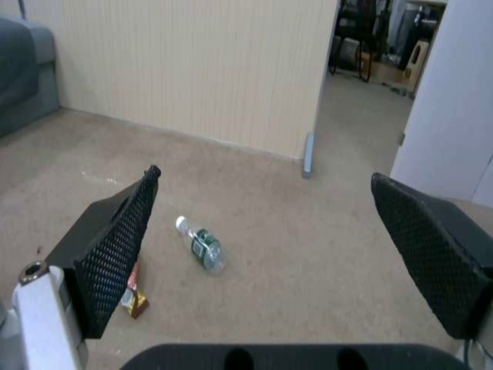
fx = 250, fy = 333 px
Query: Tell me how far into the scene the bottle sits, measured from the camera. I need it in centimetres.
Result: 63.1 cm
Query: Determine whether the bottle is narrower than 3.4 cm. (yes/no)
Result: no
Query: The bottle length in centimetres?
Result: 17.1 cm
